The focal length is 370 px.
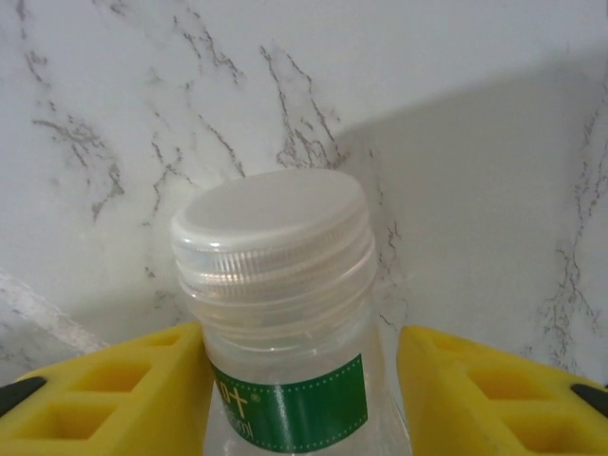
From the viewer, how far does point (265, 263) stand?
7.3 centimetres

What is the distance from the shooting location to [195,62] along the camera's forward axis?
8.9cm

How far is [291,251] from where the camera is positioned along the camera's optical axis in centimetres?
7.4

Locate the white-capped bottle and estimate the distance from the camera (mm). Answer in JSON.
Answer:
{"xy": [274, 285], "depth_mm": 74}

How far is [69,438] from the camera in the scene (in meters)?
0.061

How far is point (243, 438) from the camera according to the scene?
3.50 inches

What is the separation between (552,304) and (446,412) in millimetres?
130

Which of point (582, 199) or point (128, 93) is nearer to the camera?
point (128, 93)

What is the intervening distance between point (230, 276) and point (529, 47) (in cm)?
11.7

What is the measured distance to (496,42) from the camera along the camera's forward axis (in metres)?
0.112

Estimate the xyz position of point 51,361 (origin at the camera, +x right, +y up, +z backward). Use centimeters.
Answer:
(-7.0, -3.7, -10.2)

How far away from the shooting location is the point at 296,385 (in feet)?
0.262

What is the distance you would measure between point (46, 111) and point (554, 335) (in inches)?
8.20

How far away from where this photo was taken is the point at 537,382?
0.064 m

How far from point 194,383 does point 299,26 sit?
8.9cm

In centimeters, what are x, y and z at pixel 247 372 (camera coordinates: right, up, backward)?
(-1.2, -3.2, -8.0)

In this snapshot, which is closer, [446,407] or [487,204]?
[446,407]

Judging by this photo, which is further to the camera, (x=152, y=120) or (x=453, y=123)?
(x=453, y=123)
